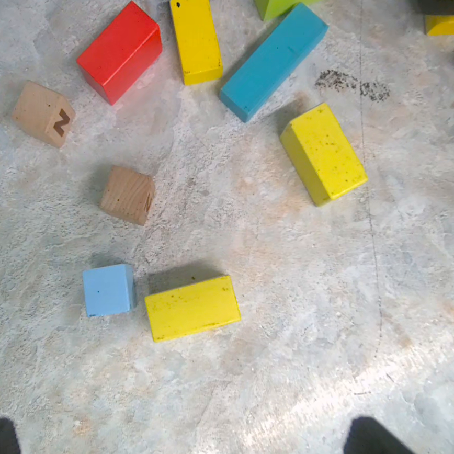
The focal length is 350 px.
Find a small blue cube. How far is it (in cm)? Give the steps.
Position in the image: (109, 291)
Opposite edges: (84, 292), (133, 288)
Size in pixels = sqrt((133 - 84)**2 + (292 - 288)**2) = 49 px
Actual size ~ 3.2 cm
Distance from the camera = focal length * actual size / size in pixels = 350 * 3.2 / 49 = 22.9 cm
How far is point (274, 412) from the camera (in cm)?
24.6
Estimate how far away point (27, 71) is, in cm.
28.0
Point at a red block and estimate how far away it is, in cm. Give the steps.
Position in the image: (121, 52)
Opposite edges: (92, 85), (153, 20)
Size in pixels = sqrt((153 - 92)**2 + (85 - 20)**2) = 89 px
Actual size ~ 6.1 cm
Distance from the camera = focal length * actual size / size in pixels = 350 * 6.1 / 89 = 24.0 cm
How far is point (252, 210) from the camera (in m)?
0.26
